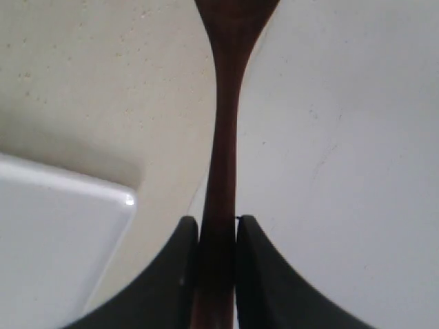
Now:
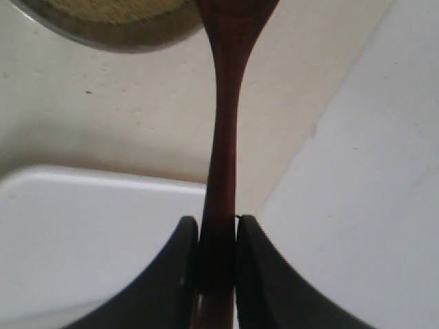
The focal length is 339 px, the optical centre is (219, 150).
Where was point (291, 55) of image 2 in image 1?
[189, 46]
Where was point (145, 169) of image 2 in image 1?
[38, 158]
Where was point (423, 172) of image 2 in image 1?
[322, 152]
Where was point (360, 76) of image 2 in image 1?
[255, 79]
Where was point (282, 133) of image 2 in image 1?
[192, 134]
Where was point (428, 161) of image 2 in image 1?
[324, 142]
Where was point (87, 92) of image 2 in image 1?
out of view
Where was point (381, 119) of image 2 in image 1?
[279, 113]
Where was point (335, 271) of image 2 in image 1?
hidden
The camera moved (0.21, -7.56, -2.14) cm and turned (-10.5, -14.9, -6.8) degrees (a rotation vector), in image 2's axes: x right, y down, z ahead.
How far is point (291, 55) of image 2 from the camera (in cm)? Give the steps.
Match in image 1: (189, 46)
Lens distortion: small
With the camera's turn undone = (189, 46) rotated by (10.5, 14.9, 6.8) degrees = (297, -27)
Disparity in y = -27 − 55 = -82 px
Pixels from centre = -27 − 150 = -177 px
Depth = (focal length × move down − pixels from centre × move ahead) ÷ disparity = (339 × (-7.56) − (-177) × (-2.14)) ÷ (-82) = (-2562.84 − 378.78) ÷ (-82) = -2941.62 ÷ (-82) = 35.9 cm
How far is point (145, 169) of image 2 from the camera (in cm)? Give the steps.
Match in image 1: (38, 158)
Lens distortion: small
With the camera's turn undone = (38, 158) rotated by (10.5, 14.9, 6.8) degrees = (141, 82)
Disparity in y = 82 − 169 = -87 px
Pixels from centre = 82 − 150 = -68 px
Depth = (focal length × move down − pixels from centre × move ahead) ÷ disparity = (339 × (-7.56) − (-68) × (-2.14)) ÷ (-87) = (-2562.84 − 145.52) ÷ (-87) = -2708.36 ÷ (-87) = 31.1 cm
